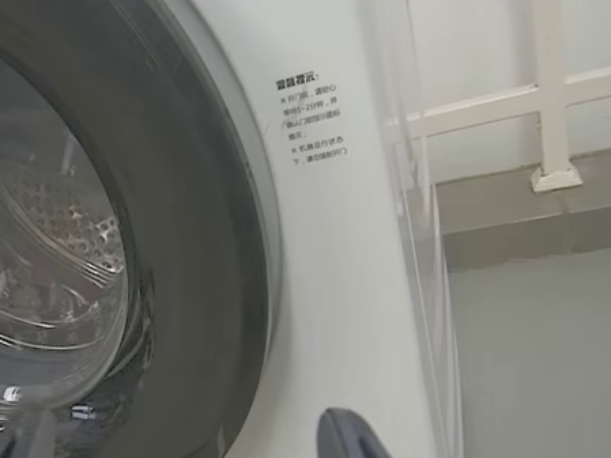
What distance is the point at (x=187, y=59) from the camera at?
approximately 30.4 cm
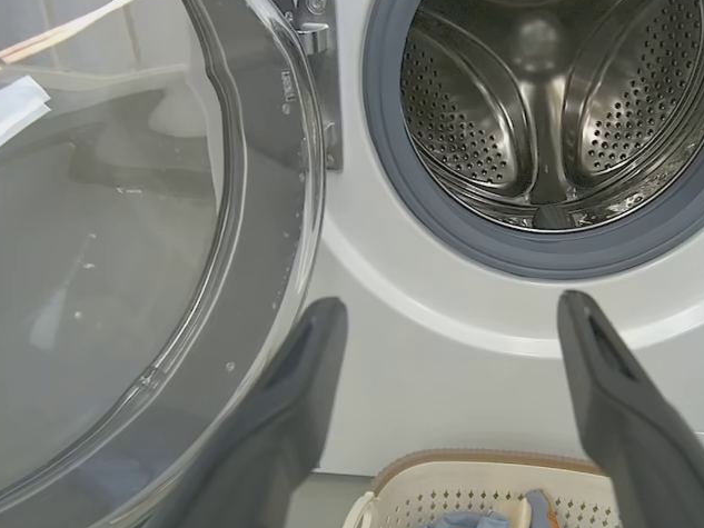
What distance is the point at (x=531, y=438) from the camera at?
approximately 56.0 cm
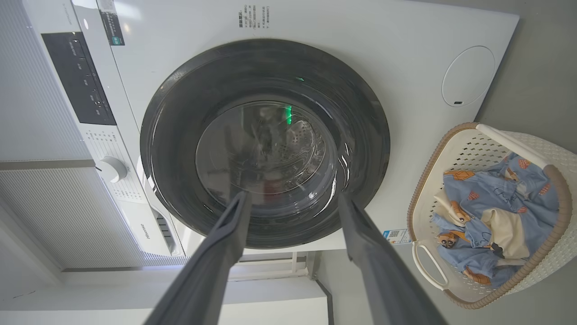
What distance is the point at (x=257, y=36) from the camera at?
approximately 33.2 cm
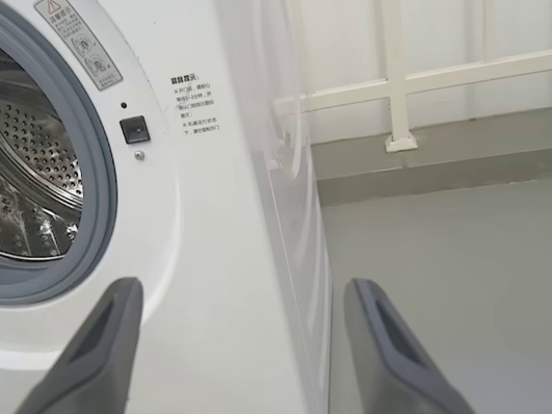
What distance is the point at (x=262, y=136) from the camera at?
approximately 43.1 cm
